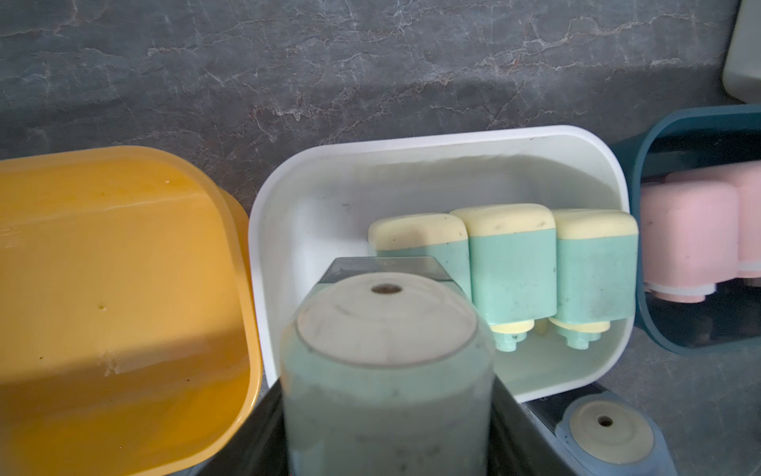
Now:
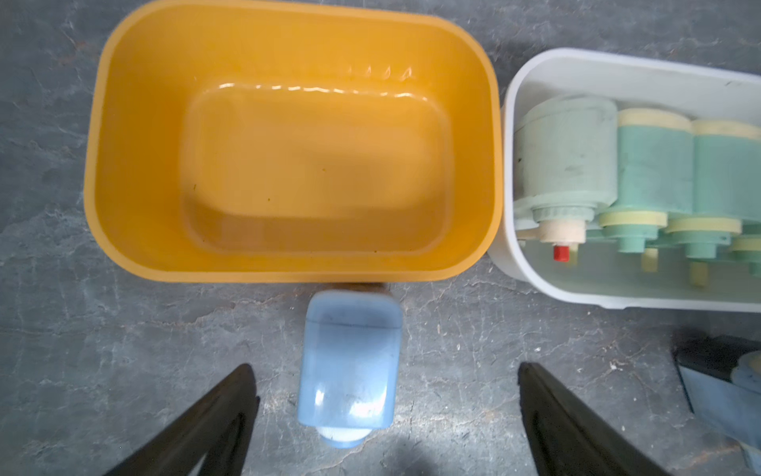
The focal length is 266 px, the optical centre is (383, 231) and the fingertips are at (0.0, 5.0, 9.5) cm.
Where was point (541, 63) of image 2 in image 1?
[282, 178]
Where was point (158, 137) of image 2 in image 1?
out of view
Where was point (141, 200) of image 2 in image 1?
out of view
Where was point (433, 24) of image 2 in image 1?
[130, 156]
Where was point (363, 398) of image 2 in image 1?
out of view
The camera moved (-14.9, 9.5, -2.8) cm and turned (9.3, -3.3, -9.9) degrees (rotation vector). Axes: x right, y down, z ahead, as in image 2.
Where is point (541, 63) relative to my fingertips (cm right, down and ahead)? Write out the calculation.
Match in image 1: (282, 178)
Lens distortion: small
Without the rotation = (282, 178) rotated by (-9.3, 3.3, 9.9) degrees = (308, 208)
Disparity in x = 308 - 541 = -233 px
Pixels from centre = 308 - 383 = -75 px
Depth = (focal length * move right - pixels from centre * move ahead) / disparity = (266 * (-14.9) - (-75) * (-2.8)) / (-233) = (-3963.4 - 210) / (-233) = -4173.4 / (-233) = 17.9 cm
Right of the camera ≈ 10.6 cm
Down from the camera ≈ -10.6 cm
Offset = (right, down, depth) - fingertips = (10.6, -10.6, 17.9) - (0.0, 5.0, 9.5) = (10.6, -15.6, 8.4) cm
Is that point where the fingertips would close? no
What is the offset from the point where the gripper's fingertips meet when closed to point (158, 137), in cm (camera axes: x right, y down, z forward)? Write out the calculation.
Match in image 1: out of view, so can't triangulate
Estimated depth ≈ 18.8 cm
Right of the camera ≈ -16.0 cm
Down from the camera ≈ -6.2 cm
Offset = (right, down, depth) - fingertips = (-16.0, -6.2, 18.8) - (0.0, 5.0, 9.5) = (-16.0, -11.2, 9.3) cm
Is that point where the fingertips would close? no
